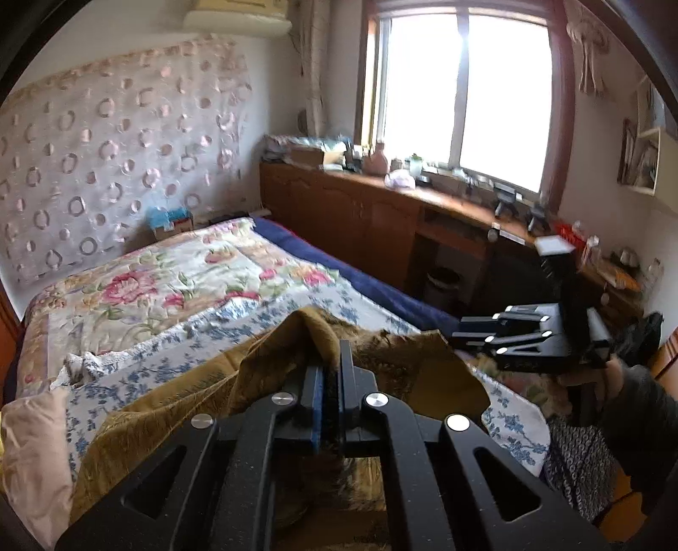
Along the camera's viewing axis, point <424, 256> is 150.8 centimeters out.
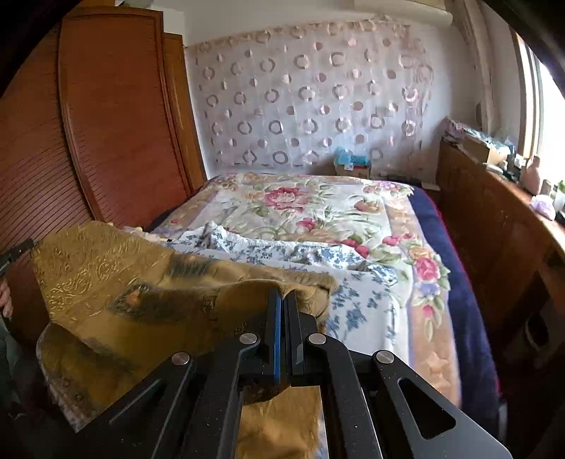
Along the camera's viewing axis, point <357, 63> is 131.6 centimeters out.
